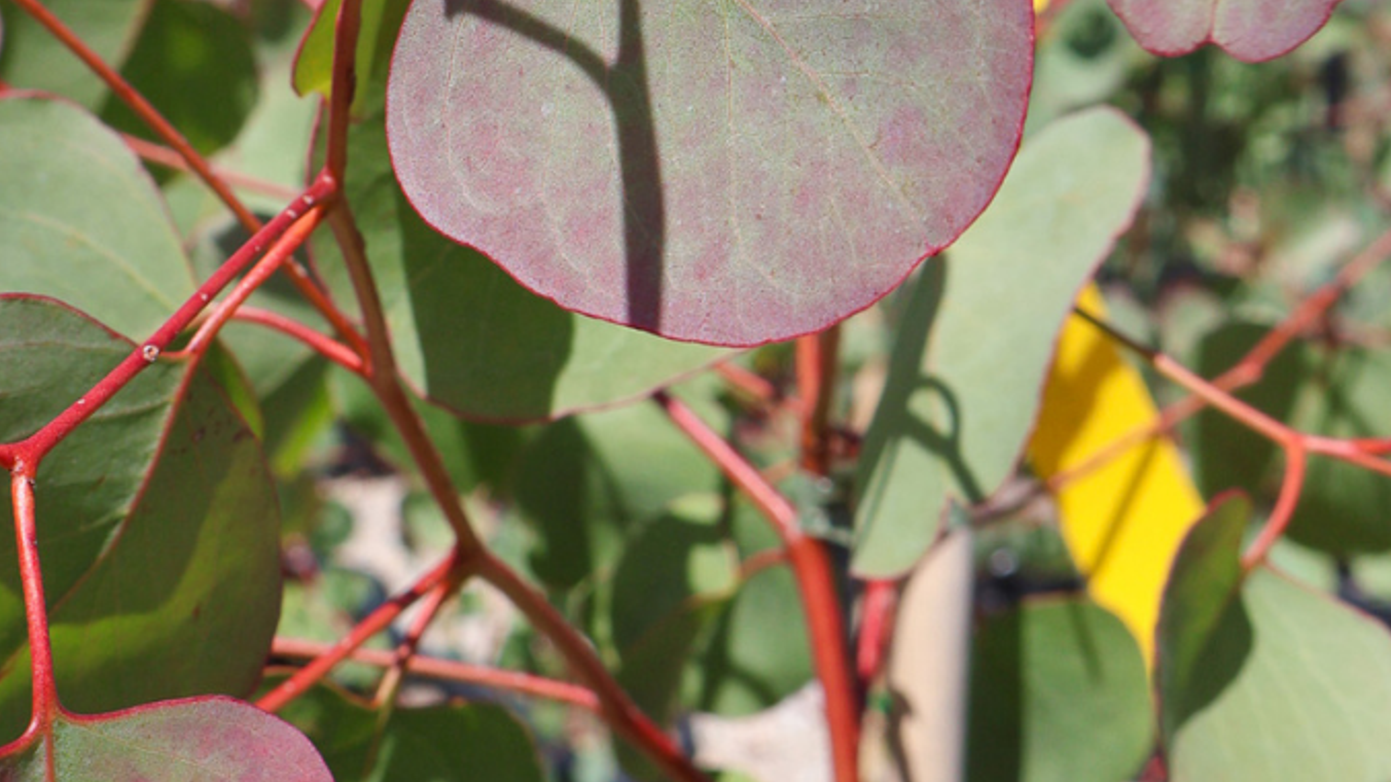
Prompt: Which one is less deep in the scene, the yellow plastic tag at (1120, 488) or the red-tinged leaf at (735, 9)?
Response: Should be the red-tinged leaf.

